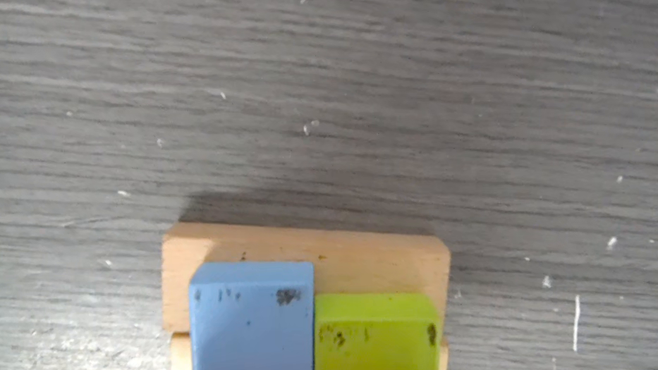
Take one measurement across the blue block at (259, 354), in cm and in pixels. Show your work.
Physical size ≈ 2.8 cm
Edges: (193, 355), (313, 354)
Size in pixels = sqrt((313 - 193)^2 + (355 - 354)^2) = 120 px
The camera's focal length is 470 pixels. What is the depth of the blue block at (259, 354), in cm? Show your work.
Depth = focal length * physical size / size in pixels = 470 * 2.8 / 120 = 11.0 cm
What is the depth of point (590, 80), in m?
0.131
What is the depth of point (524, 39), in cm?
12.8
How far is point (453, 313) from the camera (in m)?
0.141
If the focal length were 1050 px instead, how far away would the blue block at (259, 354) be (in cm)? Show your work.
Depth = focal length * physical size / size in pixels = 1050 * 2.8 / 120 = 24.5 cm
